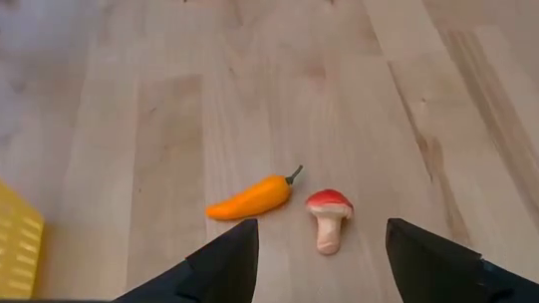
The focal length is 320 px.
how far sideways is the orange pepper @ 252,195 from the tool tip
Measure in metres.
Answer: left: 0.035 m
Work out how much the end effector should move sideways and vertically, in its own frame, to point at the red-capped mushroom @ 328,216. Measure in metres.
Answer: right: 0.008 m, down: 0.022 m
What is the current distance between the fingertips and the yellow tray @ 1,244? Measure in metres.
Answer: roughly 0.160 m
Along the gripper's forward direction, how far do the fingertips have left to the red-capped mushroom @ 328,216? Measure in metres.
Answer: roughly 0.062 m
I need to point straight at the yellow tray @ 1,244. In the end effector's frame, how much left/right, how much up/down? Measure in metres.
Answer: left: 0.153 m, down: 0.026 m
